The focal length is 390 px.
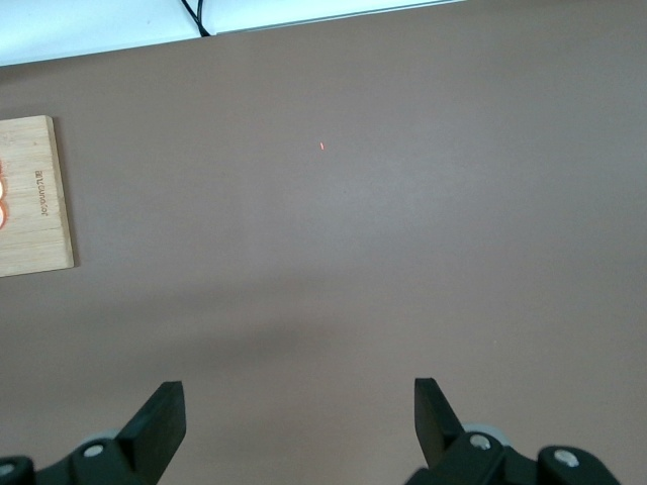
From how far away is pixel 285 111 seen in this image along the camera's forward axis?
0.606 m

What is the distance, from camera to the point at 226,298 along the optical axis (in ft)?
2.027

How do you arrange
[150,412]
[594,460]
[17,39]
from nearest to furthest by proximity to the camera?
[594,460]
[150,412]
[17,39]

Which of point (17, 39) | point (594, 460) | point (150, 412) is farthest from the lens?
point (17, 39)

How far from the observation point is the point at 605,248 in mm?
610

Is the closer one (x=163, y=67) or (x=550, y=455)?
(x=550, y=455)

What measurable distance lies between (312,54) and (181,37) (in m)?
0.206

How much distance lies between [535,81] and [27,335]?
898 millimetres

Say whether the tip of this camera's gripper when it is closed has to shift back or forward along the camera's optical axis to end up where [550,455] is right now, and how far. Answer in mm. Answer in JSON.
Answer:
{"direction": "back", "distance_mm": 67}

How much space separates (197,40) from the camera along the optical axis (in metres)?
0.603

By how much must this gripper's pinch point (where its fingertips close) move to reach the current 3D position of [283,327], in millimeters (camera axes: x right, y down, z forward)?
(-56, 73, 455)

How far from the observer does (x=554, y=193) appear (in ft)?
1.993

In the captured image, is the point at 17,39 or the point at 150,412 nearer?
the point at 150,412

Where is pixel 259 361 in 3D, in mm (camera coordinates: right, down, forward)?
(-106, 186, 621)

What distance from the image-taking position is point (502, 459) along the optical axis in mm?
98

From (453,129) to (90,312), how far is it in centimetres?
64.2

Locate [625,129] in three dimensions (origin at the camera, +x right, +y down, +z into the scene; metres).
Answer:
(0.465, -0.178, 0.603)

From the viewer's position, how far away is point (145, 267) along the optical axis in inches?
24.28

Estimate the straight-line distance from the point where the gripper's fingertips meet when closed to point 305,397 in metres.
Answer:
0.496

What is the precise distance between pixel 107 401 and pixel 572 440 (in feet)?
2.463

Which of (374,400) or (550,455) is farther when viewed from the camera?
(374,400)

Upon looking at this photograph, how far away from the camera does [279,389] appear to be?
62.3 centimetres

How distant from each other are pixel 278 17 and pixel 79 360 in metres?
0.627

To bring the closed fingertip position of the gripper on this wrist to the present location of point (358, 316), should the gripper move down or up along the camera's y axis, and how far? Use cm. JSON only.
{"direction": "down", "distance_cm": 5.5}

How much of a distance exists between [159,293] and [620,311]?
2.399ft

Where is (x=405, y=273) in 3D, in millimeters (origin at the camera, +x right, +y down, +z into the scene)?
(125, 46, 614)

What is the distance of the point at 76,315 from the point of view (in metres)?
0.620
